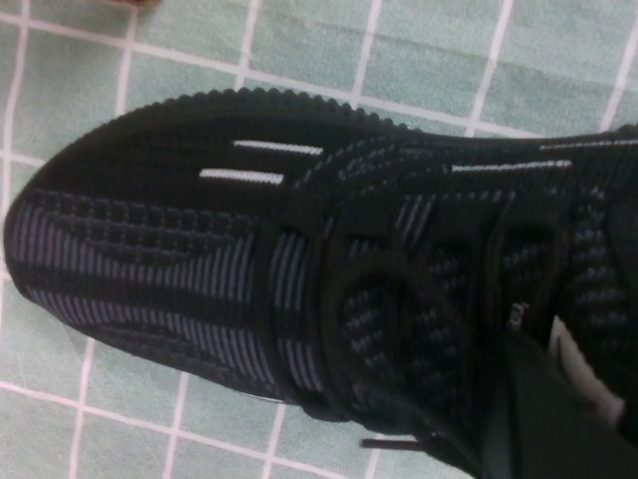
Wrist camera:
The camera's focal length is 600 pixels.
Question: Need the farther of the spot at (x=150, y=83) and the spot at (x=526, y=424) from the camera.
Answer: the spot at (x=150, y=83)

Question: Estimate the camera's range to the spot at (x=260, y=421).
Answer: 24.1 centimetres

Question: What's the depth to the spot at (x=262, y=92)?
Answer: 20.1 centimetres

Question: From the camera, how far is the spot at (x=523, y=136)?
Answer: 19.6 centimetres

